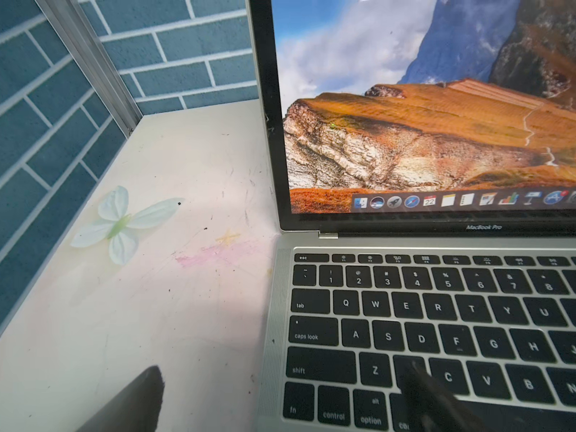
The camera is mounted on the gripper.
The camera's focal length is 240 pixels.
[request] Camera distance of the table at (130, 298) in millimeters? Digits only.
[reply] 191
[request] does the camera sit more than 100mm from the keyboard at (467, 325)
[reply] yes
[request] Which one is more distant from the lens: the spot at (294, 57) or the spot at (82, 272)?
[reply] spot at (82, 272)
